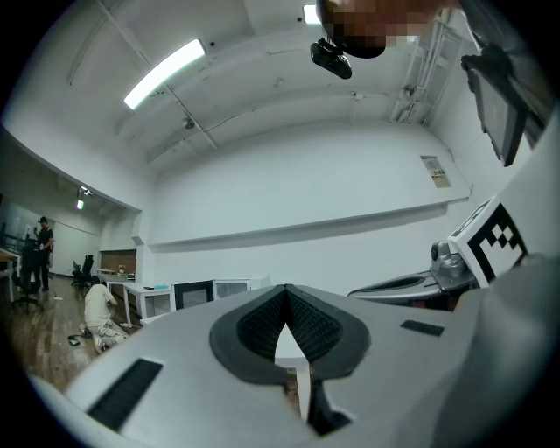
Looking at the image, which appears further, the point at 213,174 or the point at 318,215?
the point at 213,174

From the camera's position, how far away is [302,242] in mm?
1382

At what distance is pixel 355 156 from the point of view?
1353mm

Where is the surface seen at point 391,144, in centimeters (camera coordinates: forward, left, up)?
(130.0, -145.8, 104.9)

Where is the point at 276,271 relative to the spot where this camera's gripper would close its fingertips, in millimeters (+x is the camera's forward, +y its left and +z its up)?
(1246, 71, -462)

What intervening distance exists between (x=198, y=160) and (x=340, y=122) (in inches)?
93.85

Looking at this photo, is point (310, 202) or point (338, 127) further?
point (338, 127)

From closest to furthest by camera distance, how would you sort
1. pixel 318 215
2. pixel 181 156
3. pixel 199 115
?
pixel 318 215 → pixel 199 115 → pixel 181 156

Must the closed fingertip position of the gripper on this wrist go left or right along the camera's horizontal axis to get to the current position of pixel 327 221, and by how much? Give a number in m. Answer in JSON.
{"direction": "right", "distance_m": 0.459}

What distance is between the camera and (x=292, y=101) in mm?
1352

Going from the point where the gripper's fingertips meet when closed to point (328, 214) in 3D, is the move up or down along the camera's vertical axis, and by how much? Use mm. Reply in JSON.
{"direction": "up", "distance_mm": 137}

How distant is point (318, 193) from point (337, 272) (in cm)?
82.9

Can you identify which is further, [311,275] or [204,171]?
[204,171]

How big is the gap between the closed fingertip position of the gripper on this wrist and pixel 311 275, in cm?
129.1

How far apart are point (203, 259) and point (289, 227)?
1.219 metres

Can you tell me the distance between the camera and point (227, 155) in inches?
70.70

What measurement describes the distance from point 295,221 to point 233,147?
1562mm

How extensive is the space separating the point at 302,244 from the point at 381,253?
2.779ft

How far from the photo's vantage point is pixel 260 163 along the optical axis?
1.603m

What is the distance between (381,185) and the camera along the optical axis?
1201 mm

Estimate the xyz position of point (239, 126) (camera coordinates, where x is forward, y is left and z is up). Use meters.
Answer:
(1.630, 0.625, 1.424)

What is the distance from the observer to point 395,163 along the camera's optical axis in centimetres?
122.8

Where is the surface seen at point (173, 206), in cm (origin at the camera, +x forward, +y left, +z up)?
(179.3, 176.5, 26.9)

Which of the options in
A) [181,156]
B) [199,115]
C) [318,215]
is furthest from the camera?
[181,156]

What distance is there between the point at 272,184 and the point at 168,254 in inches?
79.37

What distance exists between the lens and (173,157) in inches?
76.11

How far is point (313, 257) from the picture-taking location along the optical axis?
1.317 meters
